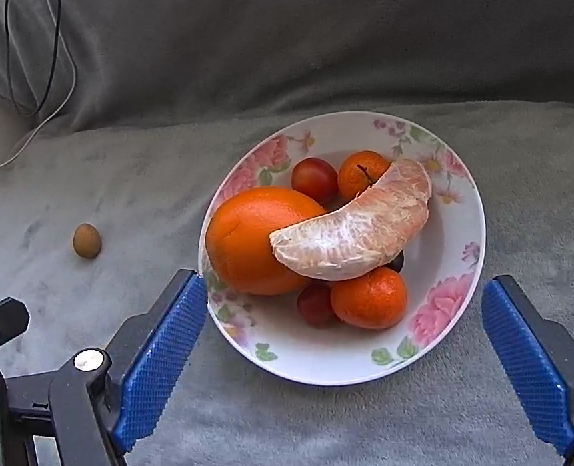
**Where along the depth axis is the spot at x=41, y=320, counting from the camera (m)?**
approximately 0.335 meters

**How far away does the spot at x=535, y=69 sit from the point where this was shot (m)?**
approximately 0.247 meters

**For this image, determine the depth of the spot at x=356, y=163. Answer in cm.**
approximately 24.7 centimeters

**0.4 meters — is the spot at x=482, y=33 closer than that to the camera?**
yes

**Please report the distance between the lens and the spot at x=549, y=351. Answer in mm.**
approximately 74 millimeters

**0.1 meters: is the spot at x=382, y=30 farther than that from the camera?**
yes

